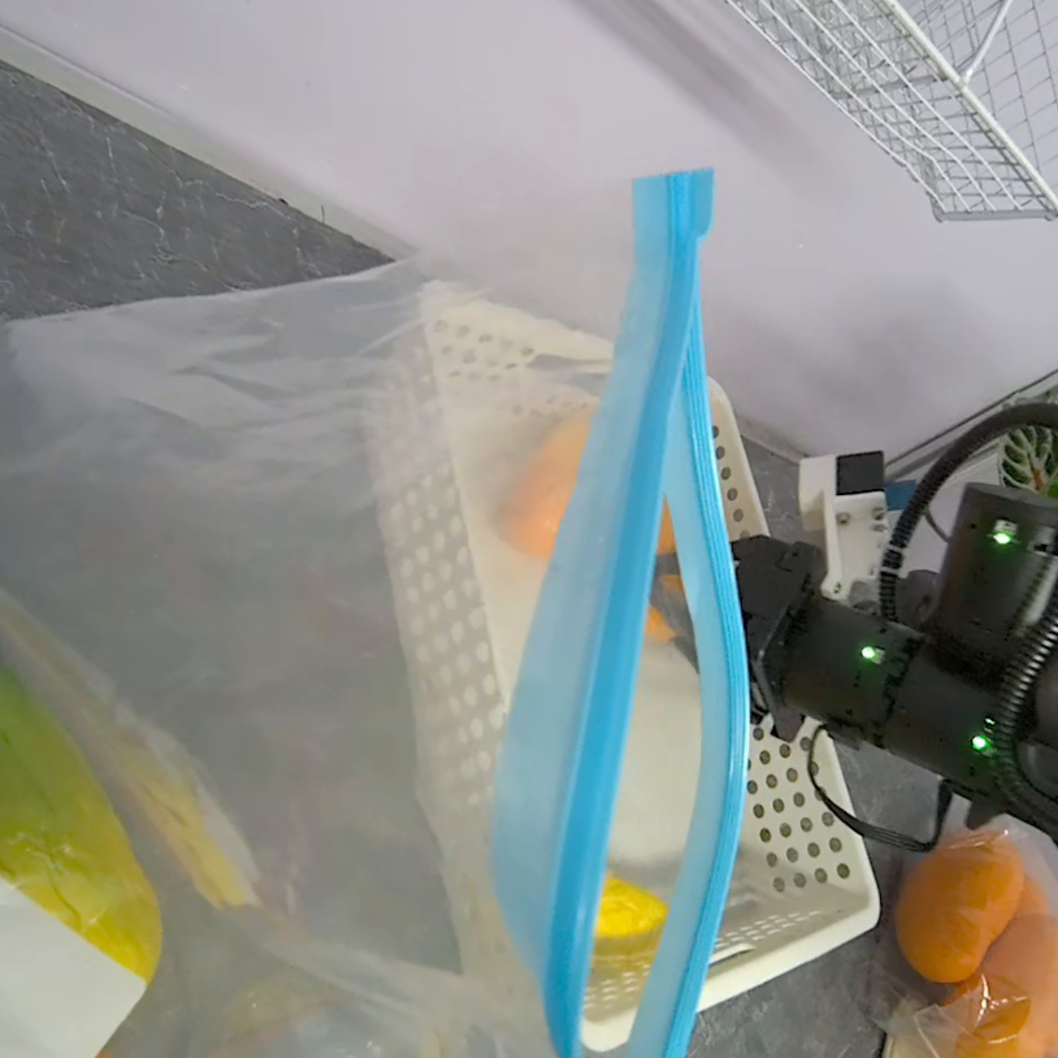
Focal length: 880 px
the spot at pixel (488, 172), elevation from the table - 2 in
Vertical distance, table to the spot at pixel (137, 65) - 0 in
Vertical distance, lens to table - 14 in
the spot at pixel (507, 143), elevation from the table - 3 in
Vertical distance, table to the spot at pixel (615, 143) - 5 in
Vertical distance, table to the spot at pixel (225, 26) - 2 in
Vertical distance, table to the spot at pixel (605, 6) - 7 in
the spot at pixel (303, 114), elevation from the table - 1 in
